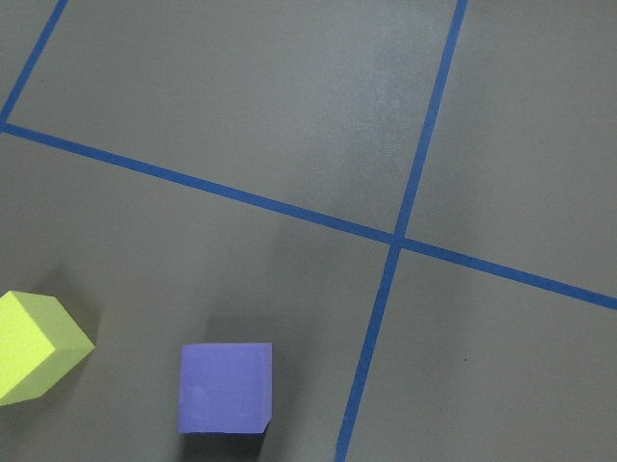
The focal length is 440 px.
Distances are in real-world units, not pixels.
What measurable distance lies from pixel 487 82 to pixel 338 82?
5.75 inches

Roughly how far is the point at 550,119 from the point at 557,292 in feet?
0.544

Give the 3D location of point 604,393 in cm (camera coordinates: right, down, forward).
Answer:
(25.0, 13.8, 37.3)

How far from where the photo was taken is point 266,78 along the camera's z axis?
17.32 inches

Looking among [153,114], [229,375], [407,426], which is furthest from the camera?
[153,114]

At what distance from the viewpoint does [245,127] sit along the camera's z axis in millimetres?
429

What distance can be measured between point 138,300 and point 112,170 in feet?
0.416

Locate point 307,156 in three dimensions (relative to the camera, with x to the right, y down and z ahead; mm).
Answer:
(-2, -69, 422)

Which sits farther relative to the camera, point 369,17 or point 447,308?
point 369,17

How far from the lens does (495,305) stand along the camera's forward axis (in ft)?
1.278

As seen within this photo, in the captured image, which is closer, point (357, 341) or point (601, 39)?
point (357, 341)

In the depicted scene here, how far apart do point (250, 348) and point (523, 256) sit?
0.834 ft

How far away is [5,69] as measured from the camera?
1.461 ft

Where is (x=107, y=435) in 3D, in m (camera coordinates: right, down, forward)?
(-0.167, 0.172, 0.369)

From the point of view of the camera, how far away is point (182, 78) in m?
0.441

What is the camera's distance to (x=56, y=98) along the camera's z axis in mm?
437

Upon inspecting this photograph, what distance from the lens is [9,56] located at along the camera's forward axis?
44.9 centimetres

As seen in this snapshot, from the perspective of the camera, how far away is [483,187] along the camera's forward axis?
41.3cm

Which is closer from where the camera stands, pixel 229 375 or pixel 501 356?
pixel 229 375

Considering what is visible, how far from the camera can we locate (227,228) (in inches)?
16.01

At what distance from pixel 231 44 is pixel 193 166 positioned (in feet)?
0.439

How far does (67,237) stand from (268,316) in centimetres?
19.8

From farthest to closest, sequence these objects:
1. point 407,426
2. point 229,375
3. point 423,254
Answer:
point 423,254 → point 407,426 → point 229,375
